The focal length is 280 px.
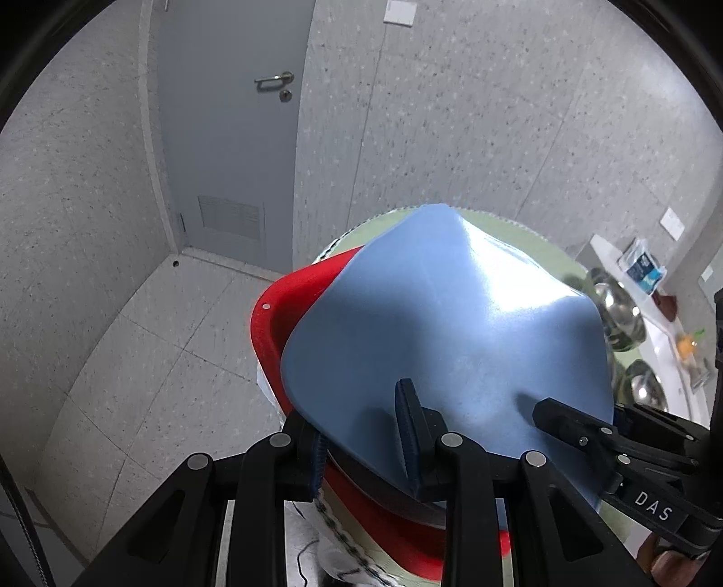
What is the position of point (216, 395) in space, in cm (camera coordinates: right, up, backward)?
(-61.6, -34.1, -102.9)

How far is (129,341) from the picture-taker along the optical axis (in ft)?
3.546

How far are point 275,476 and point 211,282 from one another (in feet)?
5.184

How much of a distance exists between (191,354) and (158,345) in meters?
0.209

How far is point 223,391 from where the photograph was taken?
3.438 ft

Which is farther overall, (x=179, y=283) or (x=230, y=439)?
(x=179, y=283)

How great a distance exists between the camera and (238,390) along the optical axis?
106.4cm

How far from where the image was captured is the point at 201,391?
102.3 centimetres

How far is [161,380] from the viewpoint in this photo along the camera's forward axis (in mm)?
1006

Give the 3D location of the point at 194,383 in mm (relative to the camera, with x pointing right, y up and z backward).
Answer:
(-730, -299, -1039)

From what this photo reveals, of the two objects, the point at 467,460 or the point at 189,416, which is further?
the point at 189,416

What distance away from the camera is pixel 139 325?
1146mm

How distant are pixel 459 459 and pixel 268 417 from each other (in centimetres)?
110.1

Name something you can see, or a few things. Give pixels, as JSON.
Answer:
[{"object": "red plate", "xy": [280, 316]}, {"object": "white counter", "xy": [651, 307]}, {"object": "grey door", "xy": [225, 135]}, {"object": "light blue plate", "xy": [443, 325]}]

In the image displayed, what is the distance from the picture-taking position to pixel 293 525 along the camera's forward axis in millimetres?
752

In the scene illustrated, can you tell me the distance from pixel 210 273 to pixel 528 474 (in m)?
1.673

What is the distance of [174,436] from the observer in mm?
876

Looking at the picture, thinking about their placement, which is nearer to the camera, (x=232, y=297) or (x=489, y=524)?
(x=489, y=524)
